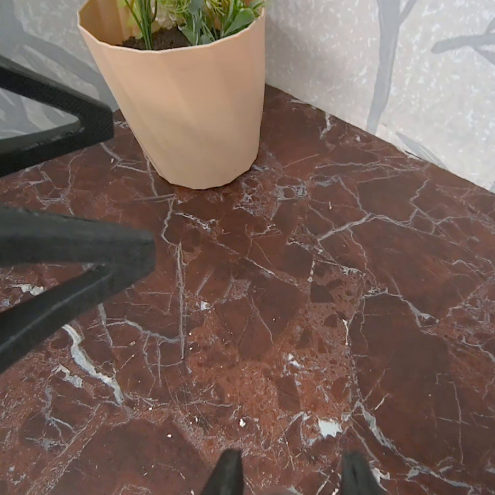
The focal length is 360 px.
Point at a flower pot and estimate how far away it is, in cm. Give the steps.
Position in the image: (190, 93)
Edges: (105, 80), (262, 104)
Size in the image = √((262 − 105)² + (104 − 80)²) = 159 px
Actual size ≈ 17.1 cm
Depth = focal length × actual size / size in the image = 360 × 17.1 / 159 = 38.7 cm
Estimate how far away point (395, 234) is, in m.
0.448
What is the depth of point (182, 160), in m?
0.438
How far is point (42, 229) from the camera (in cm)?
9.7
